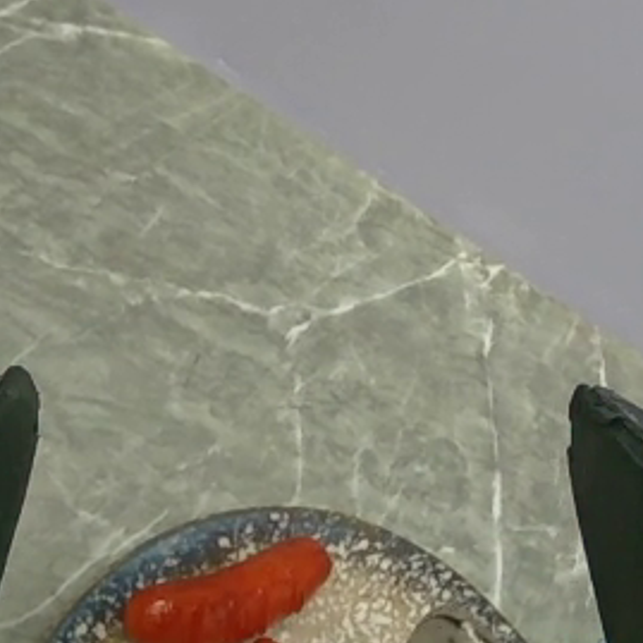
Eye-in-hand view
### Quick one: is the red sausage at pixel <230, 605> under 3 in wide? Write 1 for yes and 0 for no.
1

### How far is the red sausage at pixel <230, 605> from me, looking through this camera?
13.9 in

